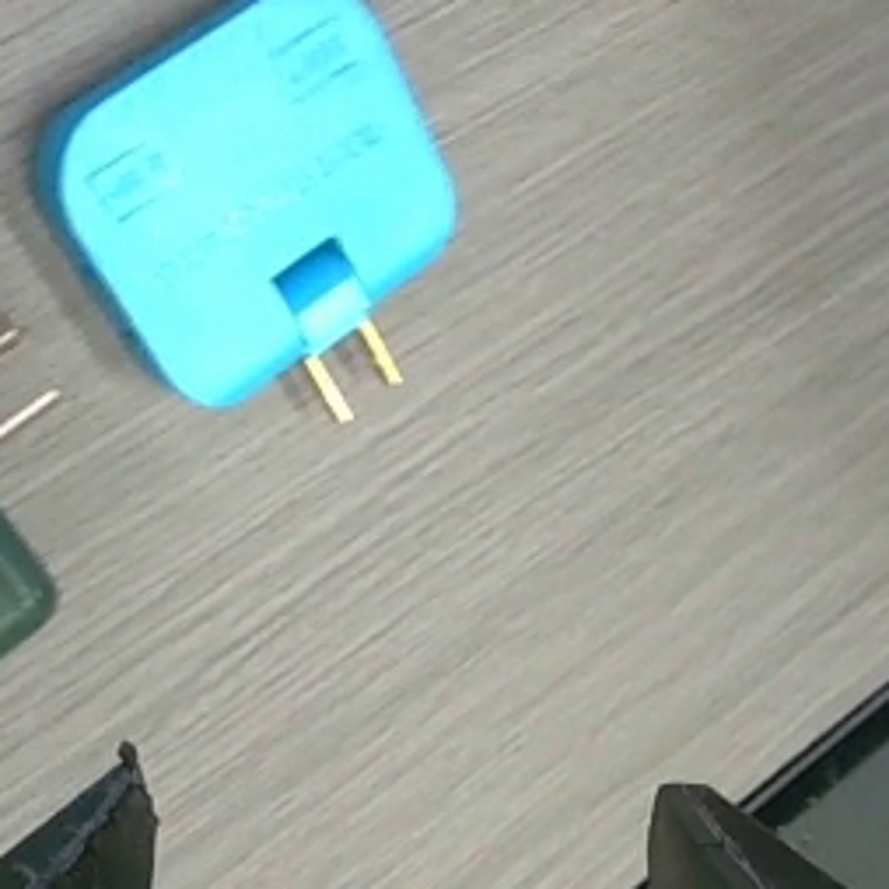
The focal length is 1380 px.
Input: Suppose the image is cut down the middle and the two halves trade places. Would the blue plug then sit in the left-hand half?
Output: No
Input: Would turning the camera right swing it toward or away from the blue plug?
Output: Away from
